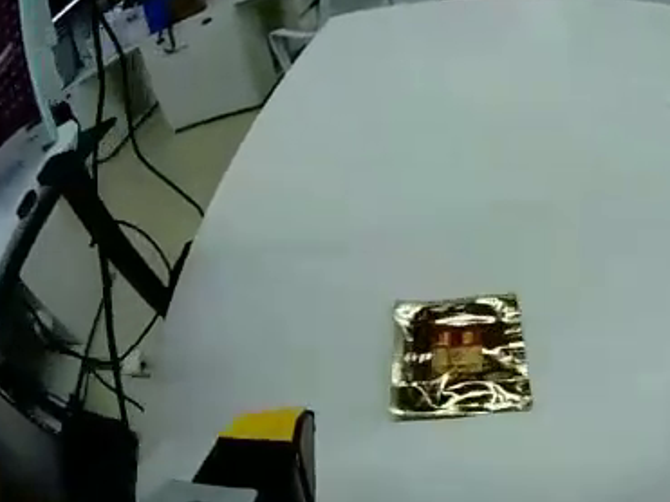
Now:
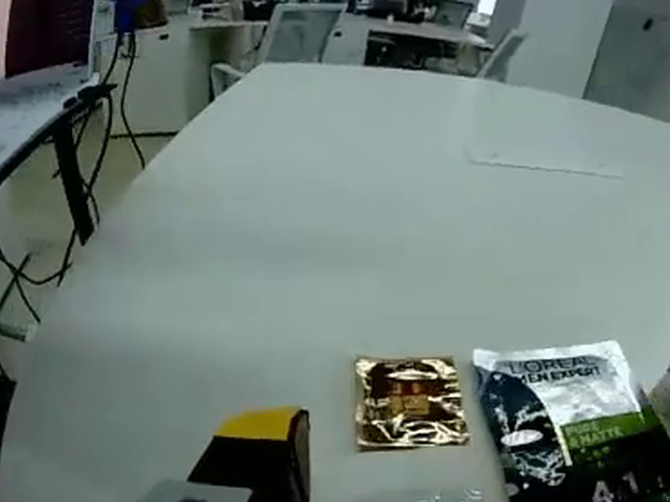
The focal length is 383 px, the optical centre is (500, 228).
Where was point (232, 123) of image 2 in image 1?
[318, 108]
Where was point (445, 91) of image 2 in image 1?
[577, 16]
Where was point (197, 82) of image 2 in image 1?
[257, 53]
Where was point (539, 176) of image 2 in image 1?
out of view
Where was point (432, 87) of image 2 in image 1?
[559, 13]
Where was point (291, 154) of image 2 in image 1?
[435, 146]
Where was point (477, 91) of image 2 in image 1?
[610, 12]
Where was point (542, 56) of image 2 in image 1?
out of view
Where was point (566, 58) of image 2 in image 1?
out of view
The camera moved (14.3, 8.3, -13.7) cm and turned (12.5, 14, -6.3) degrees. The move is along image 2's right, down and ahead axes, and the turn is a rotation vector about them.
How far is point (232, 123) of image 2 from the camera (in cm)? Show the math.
Same point in image 1: (318, 108)
Lens distortion: too large to triangulate
Depth by eye ≈ 46.9 cm
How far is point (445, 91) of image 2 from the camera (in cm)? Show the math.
Same point in image 1: (577, 16)
Lens distortion: too large to triangulate
Depth by eye ≈ 85.2 cm
